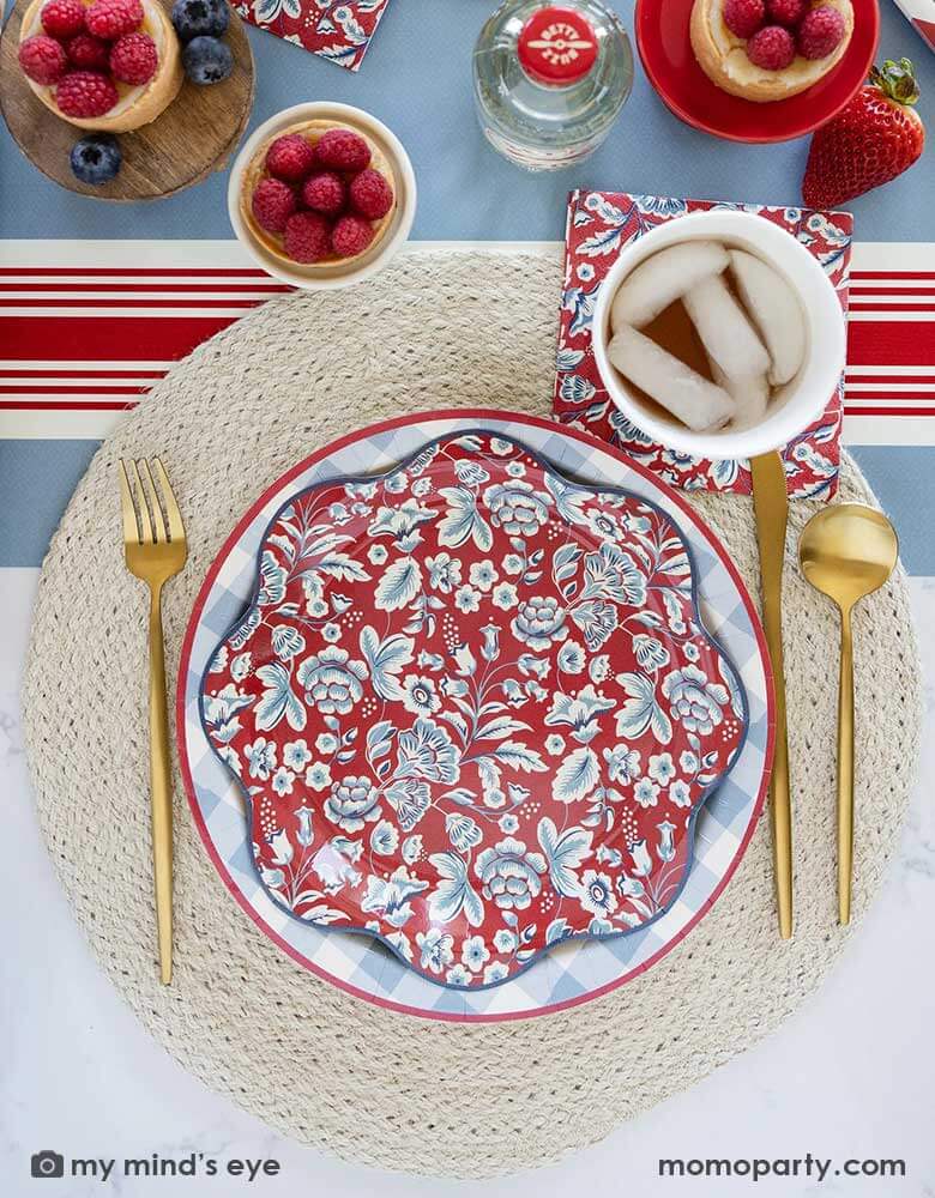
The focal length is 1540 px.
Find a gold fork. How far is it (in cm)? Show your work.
Pixel: (156, 569)
Edge pixels: (145, 461), (167, 982)
Size in pixels = sqrt((167 - 145)^2 + (982 - 461)^2) = 521 px
True size: about 21.9 cm
Distance from the camera = focal length * true size / size in pixels = 1540 * 21.9 / 521 = 64.7 cm
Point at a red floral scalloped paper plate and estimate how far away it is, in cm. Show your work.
Pixel: (474, 709)
Edge pixels: (406, 465), (541, 949)
Size in pixels = sqrt((541 - 406)^2 + (949 - 465)^2) = 502 px
True size: about 21.3 cm
Distance from the camera = focal length * true size / size in pixels = 1540 * 21.3 / 502 = 65.3 cm
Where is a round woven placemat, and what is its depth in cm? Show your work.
Pixel: (261, 986)
Edge pixels: (182, 368), (628, 1115)
Size in pixels = sqrt((628 - 182)^2 + (1115 - 368)^2) = 870 px
True size: about 37.2 cm
Distance from the camera = focal length * true size / size in pixels = 1540 * 37.2 / 870 = 65.8 cm
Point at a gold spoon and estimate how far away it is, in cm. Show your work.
Pixel: (845, 579)
Edge pixels: (845, 920), (849, 503)
Size in pixels = sqrt((849 - 845)^2 + (920 - 503)^2) = 417 px
True size: about 17.6 cm
Distance from the camera = focal length * true size / size in pixels = 1540 * 17.6 / 417 = 65.0 cm
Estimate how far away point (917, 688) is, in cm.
66.6
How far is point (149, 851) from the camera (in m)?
0.659
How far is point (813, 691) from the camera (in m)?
0.660
